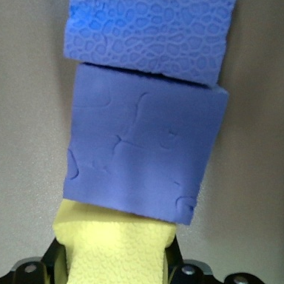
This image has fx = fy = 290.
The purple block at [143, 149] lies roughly 7.7 cm from the fingertips.
